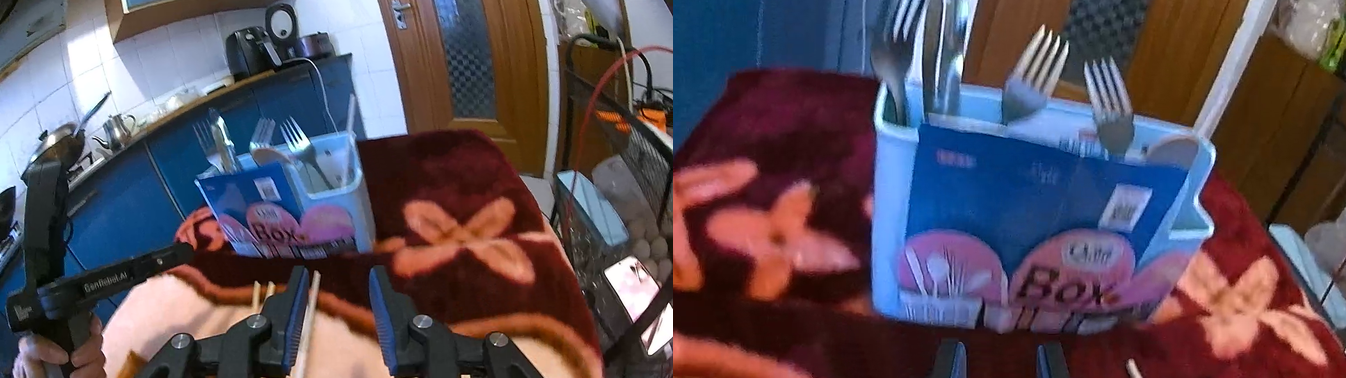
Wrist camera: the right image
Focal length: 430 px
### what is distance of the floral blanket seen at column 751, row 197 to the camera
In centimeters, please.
26.1 centimeters

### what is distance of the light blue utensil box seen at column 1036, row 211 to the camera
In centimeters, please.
18.4 centimeters

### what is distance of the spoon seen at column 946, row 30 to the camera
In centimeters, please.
18.5 centimeters

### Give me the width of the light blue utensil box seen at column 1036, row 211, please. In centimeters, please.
12.6 centimeters

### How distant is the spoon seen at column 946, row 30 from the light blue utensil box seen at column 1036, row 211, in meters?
0.096 meters

